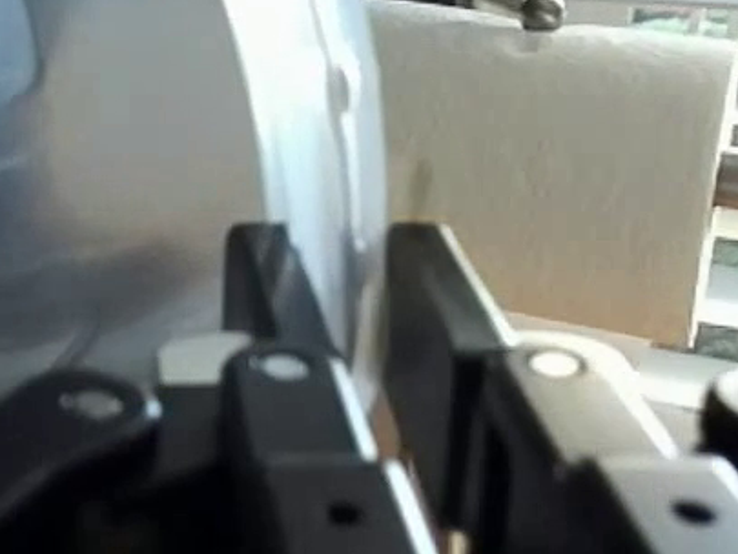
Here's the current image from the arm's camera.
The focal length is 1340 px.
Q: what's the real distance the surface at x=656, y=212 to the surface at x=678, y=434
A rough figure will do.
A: Looks like 41 cm.
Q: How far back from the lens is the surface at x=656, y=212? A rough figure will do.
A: Looks like 53 cm.
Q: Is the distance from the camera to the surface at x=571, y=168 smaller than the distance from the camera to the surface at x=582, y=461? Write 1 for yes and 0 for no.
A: 0
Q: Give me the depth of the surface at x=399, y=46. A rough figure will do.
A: Close to 55 cm.
